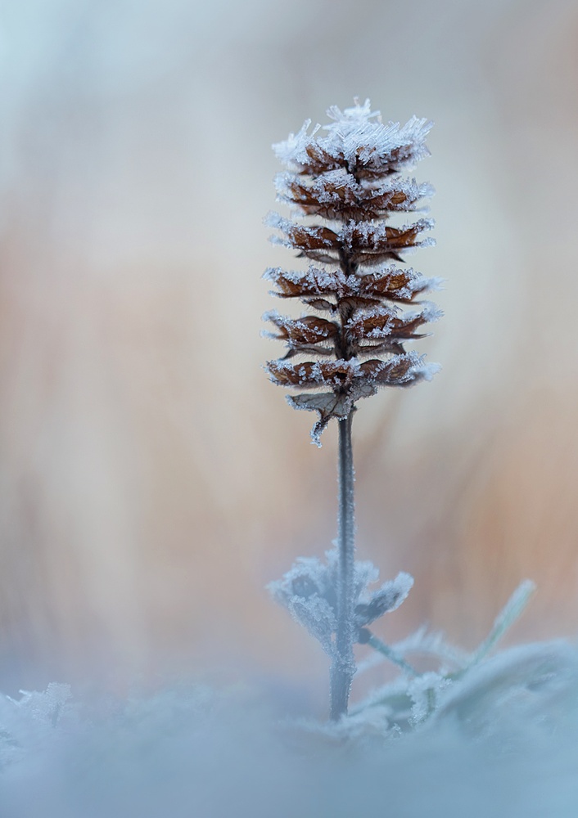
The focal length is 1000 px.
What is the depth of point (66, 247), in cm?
12.3
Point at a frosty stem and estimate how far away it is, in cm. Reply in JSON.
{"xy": [345, 579], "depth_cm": 9.4}
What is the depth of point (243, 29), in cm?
12.2
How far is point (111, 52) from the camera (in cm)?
12.2
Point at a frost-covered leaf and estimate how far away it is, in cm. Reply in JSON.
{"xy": [384, 600], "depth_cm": 9.4}
